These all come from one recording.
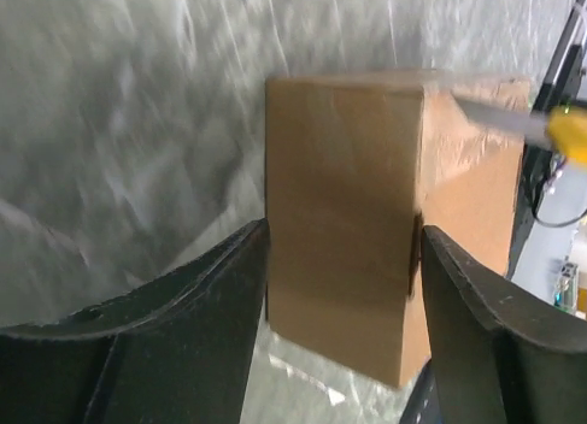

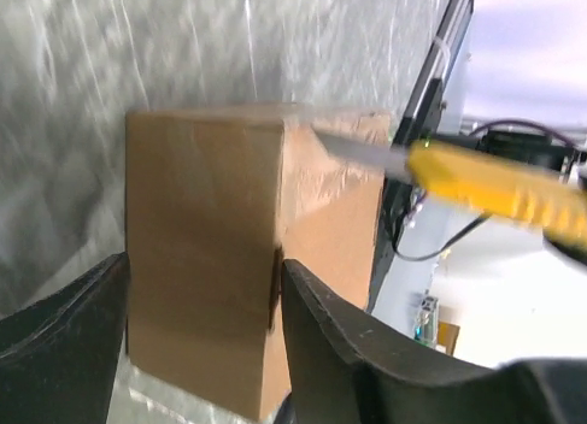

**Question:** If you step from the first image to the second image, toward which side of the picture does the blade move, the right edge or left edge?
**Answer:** Left edge

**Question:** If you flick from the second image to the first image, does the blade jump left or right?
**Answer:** Right

